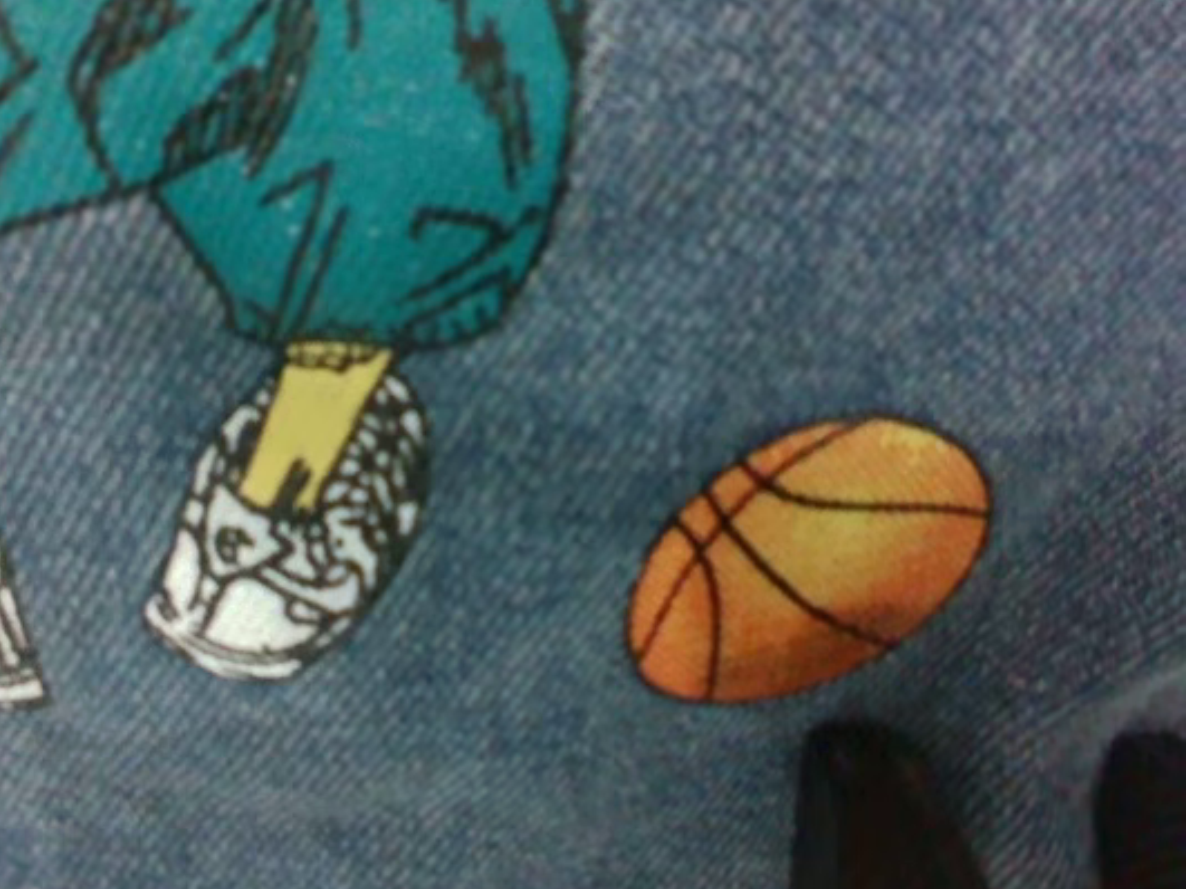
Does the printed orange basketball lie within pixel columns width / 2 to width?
Yes
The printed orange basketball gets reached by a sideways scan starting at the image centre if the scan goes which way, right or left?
Right
